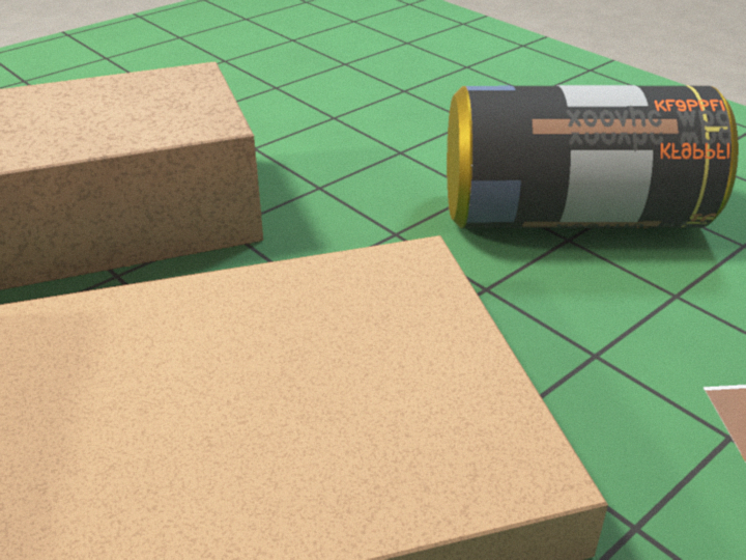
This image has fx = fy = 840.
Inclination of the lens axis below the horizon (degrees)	37
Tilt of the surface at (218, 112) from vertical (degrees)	90
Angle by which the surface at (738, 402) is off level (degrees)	0
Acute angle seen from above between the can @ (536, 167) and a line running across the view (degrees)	1
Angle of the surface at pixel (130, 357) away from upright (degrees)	90
